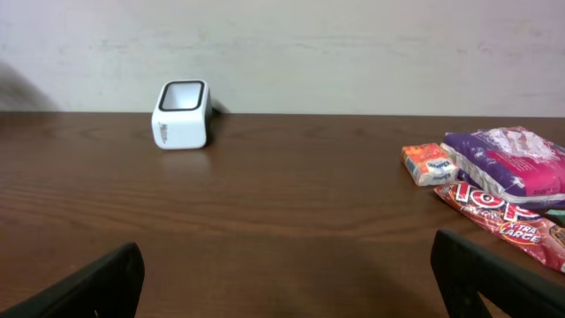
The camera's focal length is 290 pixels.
Measured from the fingertips, the red snack bar at <518, 225> is 33.1 centimeters away.
